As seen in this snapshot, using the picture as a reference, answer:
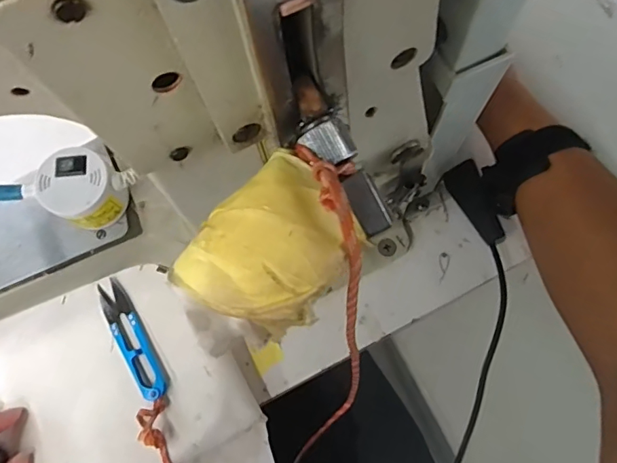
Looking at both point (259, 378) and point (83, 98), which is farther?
point (259, 378)

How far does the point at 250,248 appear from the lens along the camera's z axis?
13.7 centimetres

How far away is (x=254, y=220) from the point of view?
13.8 centimetres

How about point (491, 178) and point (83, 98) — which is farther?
point (491, 178)

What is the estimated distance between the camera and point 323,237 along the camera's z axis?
0.14 m

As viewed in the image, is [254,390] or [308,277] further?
[254,390]

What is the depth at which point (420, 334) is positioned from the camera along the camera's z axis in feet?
1.97

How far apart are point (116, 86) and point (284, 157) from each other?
0.162 feet

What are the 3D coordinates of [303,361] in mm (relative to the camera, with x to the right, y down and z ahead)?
(-4, 107, 405)

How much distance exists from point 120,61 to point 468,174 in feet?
1.12

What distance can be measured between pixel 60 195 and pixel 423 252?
28.2 centimetres

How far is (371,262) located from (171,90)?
299mm

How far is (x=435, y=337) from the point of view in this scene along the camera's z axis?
593mm

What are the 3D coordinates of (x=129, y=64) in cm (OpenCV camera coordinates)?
(-4.3, -4.0, 12.0)

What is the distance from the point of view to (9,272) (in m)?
0.27

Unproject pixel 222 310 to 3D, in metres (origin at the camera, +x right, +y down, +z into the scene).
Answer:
(-0.024, 0.022, 0.137)

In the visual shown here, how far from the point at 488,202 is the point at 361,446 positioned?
0.33 meters

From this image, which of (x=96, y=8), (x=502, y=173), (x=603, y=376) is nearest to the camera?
(x=96, y=8)

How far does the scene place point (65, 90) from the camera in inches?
4.64

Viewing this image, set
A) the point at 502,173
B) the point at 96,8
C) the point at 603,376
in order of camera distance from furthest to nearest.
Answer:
the point at 502,173
the point at 603,376
the point at 96,8

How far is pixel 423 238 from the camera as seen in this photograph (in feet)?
1.39

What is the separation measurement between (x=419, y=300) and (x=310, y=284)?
285 millimetres

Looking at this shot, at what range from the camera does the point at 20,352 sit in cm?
40.1
